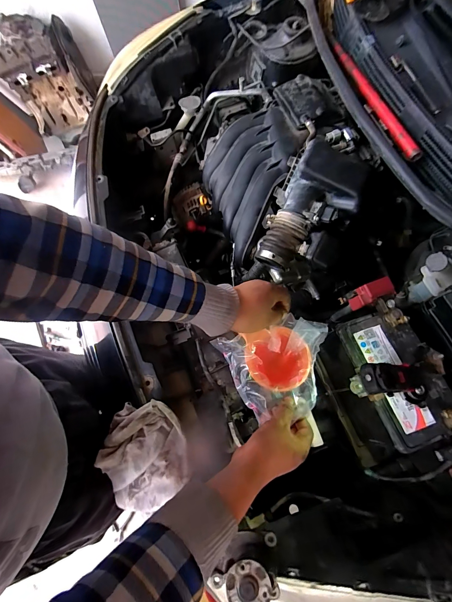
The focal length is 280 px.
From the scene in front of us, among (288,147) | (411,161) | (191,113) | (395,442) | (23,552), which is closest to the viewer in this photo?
(23,552)

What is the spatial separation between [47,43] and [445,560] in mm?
2111

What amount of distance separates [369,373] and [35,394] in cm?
44.0

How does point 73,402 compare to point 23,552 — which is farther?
point 73,402

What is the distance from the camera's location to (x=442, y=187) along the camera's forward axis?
19.92 inches

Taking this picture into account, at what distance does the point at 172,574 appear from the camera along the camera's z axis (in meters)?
0.27

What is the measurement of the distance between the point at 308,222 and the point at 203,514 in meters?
0.49

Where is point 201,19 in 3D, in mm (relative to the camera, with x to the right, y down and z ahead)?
(-68, -774, 782)

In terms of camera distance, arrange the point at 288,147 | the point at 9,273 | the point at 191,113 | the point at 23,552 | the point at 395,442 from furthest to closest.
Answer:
the point at 191,113 → the point at 288,147 → the point at 395,442 → the point at 23,552 → the point at 9,273

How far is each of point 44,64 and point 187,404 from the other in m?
1.77

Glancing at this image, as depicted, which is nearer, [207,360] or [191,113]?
[207,360]

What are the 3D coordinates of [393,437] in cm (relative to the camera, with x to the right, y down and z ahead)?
(28.0, 22.8, 47.4)

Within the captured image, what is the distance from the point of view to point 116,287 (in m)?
0.30

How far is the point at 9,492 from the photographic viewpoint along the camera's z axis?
0.902 ft

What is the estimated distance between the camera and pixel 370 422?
1.837 ft

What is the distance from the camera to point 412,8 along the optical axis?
0.58 metres

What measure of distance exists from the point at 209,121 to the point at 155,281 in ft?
2.62

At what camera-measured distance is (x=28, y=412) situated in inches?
13.35

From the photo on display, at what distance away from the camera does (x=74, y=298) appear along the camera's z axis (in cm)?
28.7

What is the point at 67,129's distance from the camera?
1.62 m

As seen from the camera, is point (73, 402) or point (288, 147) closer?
point (73, 402)

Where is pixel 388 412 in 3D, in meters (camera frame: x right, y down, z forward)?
(0.273, 0.189, 0.479)

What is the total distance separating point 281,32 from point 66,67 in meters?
1.17
